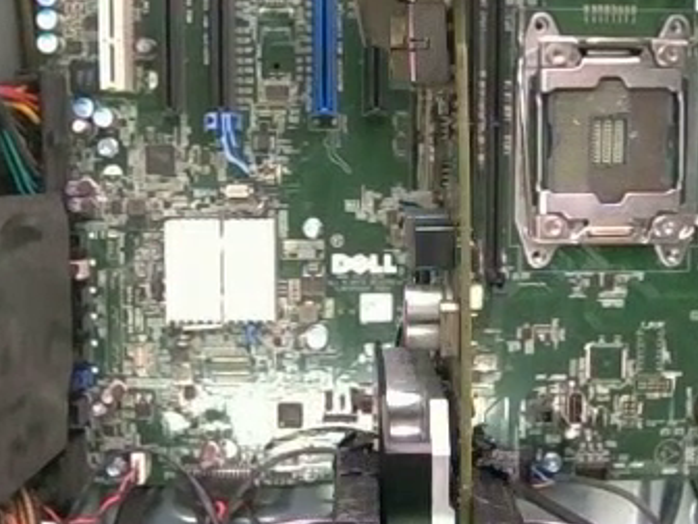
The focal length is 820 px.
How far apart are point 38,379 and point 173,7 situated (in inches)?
5.93

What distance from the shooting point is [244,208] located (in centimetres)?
33.5

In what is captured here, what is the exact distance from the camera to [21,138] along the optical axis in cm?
30.3

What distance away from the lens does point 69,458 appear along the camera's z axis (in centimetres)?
33.0

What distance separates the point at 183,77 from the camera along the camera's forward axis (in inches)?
12.92

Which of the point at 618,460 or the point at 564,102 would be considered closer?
the point at 564,102

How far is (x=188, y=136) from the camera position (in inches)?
13.05

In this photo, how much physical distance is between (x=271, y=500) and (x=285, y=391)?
0.05m

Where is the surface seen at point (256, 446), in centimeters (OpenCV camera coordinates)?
(-3.8, 7.7, 34.8)

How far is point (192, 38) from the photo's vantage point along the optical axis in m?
0.33

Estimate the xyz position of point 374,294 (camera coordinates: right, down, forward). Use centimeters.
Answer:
(1.1, 1.3, 33.8)

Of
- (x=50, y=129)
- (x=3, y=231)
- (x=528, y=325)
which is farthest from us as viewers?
(x=528, y=325)

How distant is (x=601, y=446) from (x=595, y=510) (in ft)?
0.10

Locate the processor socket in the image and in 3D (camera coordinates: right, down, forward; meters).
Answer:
(609,132), at (0.106, -0.053, 0.327)

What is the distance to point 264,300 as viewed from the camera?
0.33m

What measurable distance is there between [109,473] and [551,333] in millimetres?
193

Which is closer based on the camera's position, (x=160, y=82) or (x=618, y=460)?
(x=160, y=82)

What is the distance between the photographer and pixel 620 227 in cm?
33.0
